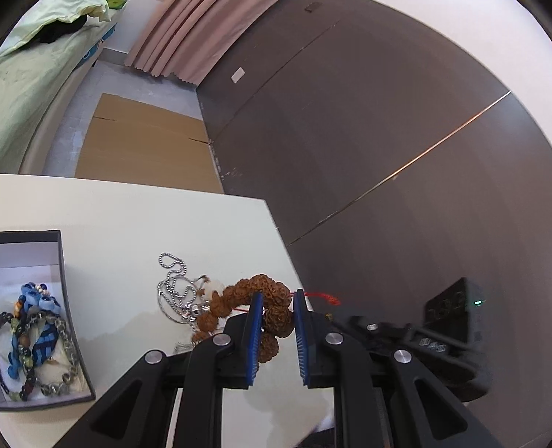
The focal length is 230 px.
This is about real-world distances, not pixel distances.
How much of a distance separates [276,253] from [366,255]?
0.390 metres

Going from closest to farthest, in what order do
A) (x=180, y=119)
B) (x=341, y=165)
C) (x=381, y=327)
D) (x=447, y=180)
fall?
(x=381, y=327) → (x=447, y=180) → (x=341, y=165) → (x=180, y=119)

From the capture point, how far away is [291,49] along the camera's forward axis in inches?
34.74

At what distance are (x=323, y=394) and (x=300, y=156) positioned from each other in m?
0.754

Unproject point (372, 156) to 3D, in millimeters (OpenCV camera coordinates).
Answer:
(301, -214, 643)

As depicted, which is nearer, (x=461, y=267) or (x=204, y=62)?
(x=461, y=267)

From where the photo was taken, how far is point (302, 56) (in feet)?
2.756

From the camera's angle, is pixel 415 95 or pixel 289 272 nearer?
pixel 289 272

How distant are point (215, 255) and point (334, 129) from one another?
654 mm

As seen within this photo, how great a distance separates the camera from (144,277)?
0.645 feet

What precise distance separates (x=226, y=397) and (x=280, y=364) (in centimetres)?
9.2

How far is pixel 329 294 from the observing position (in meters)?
0.704

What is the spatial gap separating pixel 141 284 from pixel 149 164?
2.717 ft

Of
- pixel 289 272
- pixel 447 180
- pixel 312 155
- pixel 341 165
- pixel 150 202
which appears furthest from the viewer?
pixel 312 155

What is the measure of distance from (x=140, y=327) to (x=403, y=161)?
0.712 metres

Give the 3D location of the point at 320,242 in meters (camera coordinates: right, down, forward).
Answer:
(0.148, 0.062, 0.743)

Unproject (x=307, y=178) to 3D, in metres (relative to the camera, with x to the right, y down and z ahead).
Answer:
(0.111, -0.163, 0.796)

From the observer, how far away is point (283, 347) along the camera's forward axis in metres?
0.268

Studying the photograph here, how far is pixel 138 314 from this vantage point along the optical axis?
0.171 m

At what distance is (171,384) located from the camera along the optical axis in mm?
60

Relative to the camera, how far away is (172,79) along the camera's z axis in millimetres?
1340

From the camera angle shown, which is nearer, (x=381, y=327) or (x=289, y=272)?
(x=381, y=327)

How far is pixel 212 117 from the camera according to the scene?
1.250 meters
